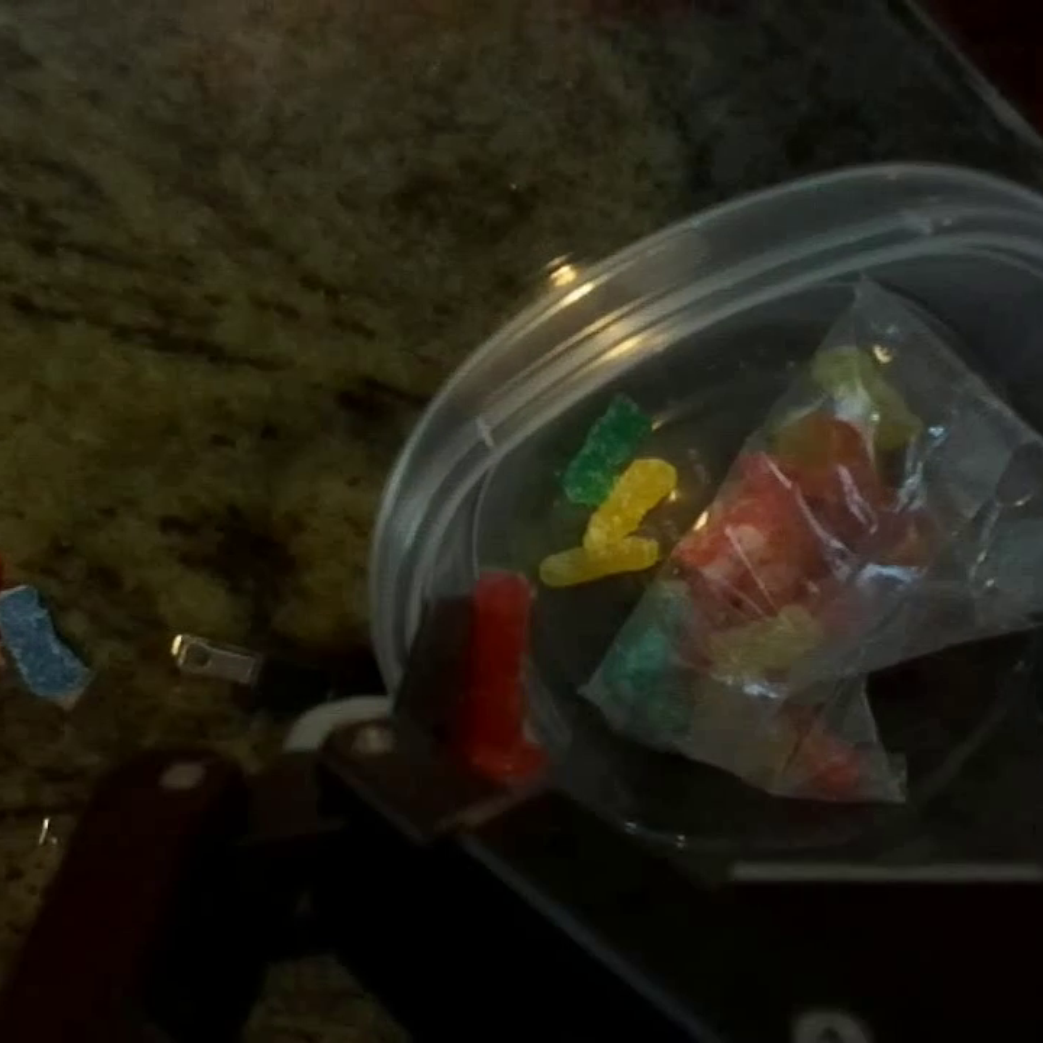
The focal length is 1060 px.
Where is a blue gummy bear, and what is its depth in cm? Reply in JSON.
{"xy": [57, 675], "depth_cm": 26.6}
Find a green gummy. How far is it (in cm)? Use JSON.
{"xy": [623, 425], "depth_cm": 25.3}
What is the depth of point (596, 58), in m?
0.241
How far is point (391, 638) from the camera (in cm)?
18.6
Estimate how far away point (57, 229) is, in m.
0.239
